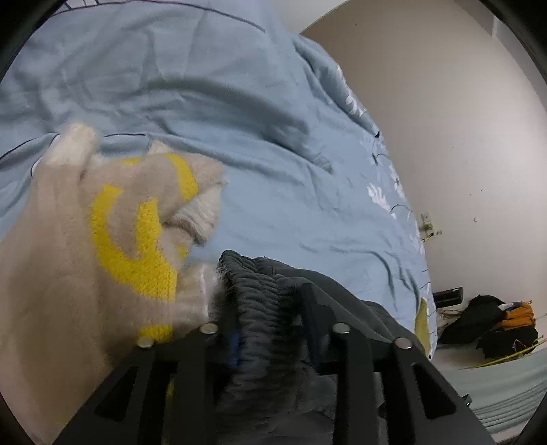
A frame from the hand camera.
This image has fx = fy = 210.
What's the distance to the dark grey garment at [263, 301] from the camera position?
A: 10.5 centimetres B: 6.3 centimetres
A
In this image, is the pale blue floral duvet at [239, 144] over 30 centimetres away from the camera?
A: Yes B: No
B
Along the viewing direction, how far away is the surface at [352, 268]?
A: 7.8 centimetres B: 14.8 centimetres C: 28.1 centimetres D: 4.1 centimetres
C
Estimate the camera's range to the surface at [112, 142].
A: 13.3 centimetres B: 6.9 centimetres
A
Say the depth of the surface at [205, 81].
A: 22.4 centimetres B: 10.5 centimetres C: 32.8 centimetres D: 15.3 centimetres
D
